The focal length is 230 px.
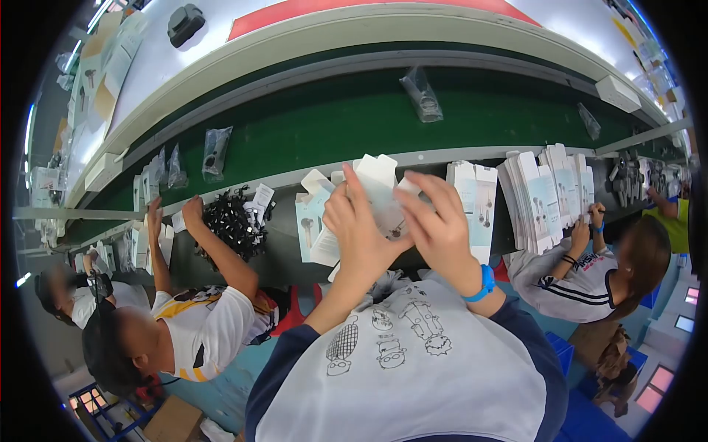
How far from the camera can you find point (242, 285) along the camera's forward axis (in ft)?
1.647

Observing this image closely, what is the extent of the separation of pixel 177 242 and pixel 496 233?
3.952ft

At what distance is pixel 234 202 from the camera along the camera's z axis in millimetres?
633

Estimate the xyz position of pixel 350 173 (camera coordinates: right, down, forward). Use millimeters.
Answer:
(-13, -61, 273)

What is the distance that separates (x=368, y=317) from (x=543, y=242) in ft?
1.722

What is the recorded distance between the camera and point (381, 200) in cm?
30.6

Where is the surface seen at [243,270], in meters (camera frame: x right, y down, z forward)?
(-0.297, 0.120, 0.512)

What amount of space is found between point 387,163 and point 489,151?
1.712ft

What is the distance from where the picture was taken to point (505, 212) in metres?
0.604

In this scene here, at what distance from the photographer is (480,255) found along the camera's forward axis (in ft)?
1.679

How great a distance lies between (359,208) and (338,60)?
60.9cm

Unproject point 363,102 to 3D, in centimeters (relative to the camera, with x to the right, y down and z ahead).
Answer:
(0.8, -37.7, 63.5)

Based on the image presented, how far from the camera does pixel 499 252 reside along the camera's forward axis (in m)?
0.659

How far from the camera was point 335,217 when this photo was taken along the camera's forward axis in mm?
293

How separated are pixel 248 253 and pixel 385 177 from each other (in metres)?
0.565

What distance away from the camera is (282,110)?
644 millimetres

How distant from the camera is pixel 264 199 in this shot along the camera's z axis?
0.648 meters
